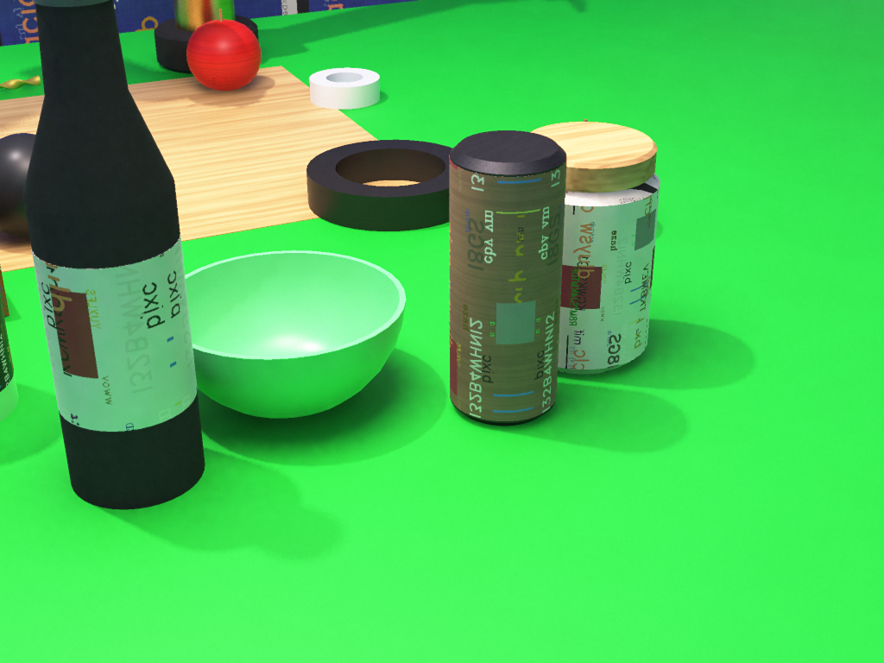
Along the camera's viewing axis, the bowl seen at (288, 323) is 66.9 cm out.
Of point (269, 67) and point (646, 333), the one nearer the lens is point (646, 333).
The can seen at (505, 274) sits 56.5 cm from the camera.
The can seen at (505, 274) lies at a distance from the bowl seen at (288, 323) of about 15.3 cm.
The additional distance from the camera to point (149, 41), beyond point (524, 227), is 71.2 cm.
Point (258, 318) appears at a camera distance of 66.6 cm.
